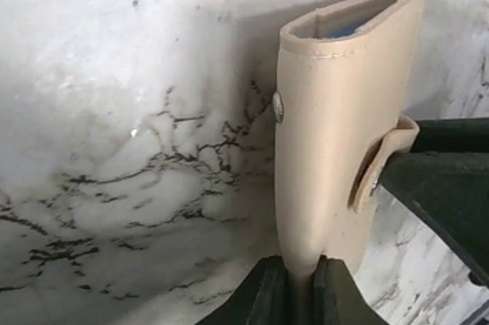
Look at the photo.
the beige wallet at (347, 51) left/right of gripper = right
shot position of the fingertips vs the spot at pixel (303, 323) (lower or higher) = higher
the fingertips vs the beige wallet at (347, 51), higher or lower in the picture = lower
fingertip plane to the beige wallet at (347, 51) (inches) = 0.5
